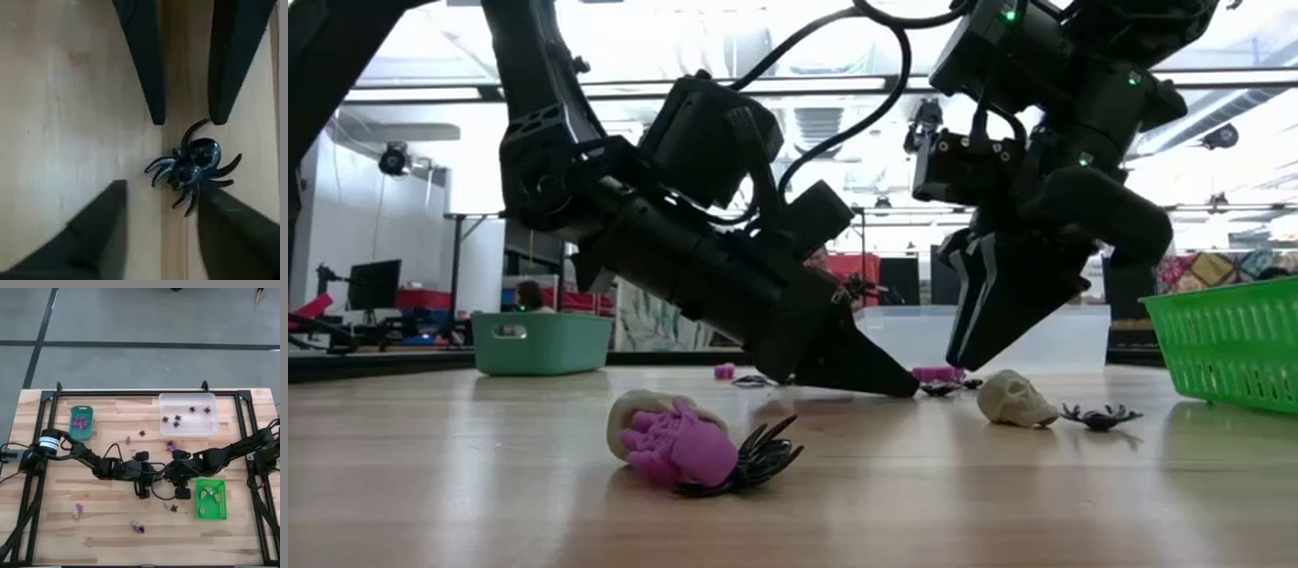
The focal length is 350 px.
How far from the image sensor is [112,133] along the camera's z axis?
0.130 meters

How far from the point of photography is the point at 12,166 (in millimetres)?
126

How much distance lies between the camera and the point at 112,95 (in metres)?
0.132

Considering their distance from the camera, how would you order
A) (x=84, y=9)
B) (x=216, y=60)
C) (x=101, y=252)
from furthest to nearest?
1. (x=84, y=9)
2. (x=216, y=60)
3. (x=101, y=252)

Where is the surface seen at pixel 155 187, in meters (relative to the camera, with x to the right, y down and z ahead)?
(0.006, 0.017, 0.127)

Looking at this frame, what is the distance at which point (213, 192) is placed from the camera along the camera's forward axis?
9.5 cm

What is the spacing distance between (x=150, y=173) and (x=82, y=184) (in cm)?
2.5

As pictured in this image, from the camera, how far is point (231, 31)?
107mm

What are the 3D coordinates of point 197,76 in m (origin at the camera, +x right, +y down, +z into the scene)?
(0.022, -0.024, 0.135)

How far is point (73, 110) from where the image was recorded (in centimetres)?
13.1

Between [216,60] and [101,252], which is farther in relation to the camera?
[216,60]

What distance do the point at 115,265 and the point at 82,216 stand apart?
0.043 feet

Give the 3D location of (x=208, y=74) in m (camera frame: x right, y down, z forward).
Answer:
(0.024, -0.023, 0.123)

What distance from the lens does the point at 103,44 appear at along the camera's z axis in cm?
13.6

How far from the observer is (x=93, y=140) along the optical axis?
0.424 ft

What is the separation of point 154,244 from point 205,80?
6.4 centimetres

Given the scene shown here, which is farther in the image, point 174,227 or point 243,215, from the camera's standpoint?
point 174,227

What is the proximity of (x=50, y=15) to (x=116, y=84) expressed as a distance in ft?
0.124

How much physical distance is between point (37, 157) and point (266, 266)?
8.9cm

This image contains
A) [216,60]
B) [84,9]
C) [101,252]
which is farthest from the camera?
[84,9]

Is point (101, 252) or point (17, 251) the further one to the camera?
point (17, 251)

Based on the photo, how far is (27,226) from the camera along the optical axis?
12.3cm

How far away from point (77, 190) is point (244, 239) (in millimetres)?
69
